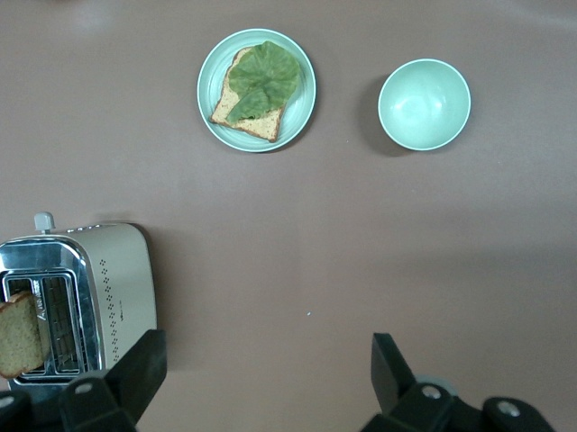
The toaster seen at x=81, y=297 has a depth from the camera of 47.3 centimeters.
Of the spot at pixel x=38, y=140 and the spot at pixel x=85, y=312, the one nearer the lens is the spot at pixel x=85, y=312.
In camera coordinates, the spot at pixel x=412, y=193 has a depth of 58.6 centimeters.
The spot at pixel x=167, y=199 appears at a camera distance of 63.0 centimeters.
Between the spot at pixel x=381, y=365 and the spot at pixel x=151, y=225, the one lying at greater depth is the spot at pixel x=151, y=225.
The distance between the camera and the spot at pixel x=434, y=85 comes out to 54.3 centimeters.
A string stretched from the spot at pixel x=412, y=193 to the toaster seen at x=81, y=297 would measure 52.5 centimeters.
